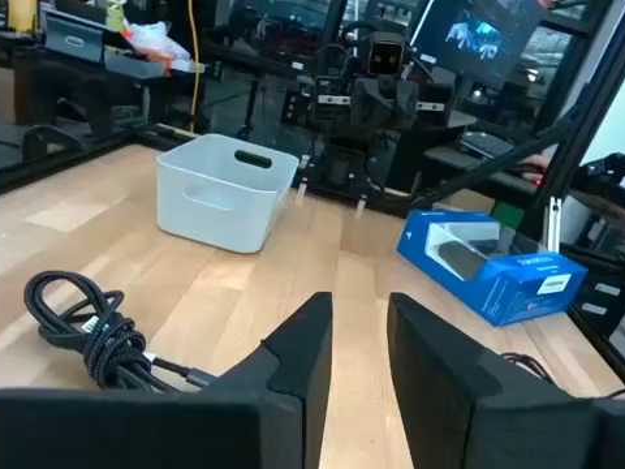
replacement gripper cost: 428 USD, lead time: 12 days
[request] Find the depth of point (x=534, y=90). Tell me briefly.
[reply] About 3.188m from the camera.
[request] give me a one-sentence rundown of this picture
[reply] A gripper's open black jaws point over a wooden table with a pale plastic bin, a coiled black cable and a blue box with a clear window, with robot gear and a screen behind.
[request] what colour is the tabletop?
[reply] The tabletop is a light wood colour.
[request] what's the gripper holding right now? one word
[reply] Nothing
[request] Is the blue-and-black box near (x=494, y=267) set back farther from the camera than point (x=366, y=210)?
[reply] Nope.
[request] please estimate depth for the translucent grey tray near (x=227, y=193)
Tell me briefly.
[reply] Roughly 0.455m from the viewpoint.
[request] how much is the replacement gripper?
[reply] 428 USD
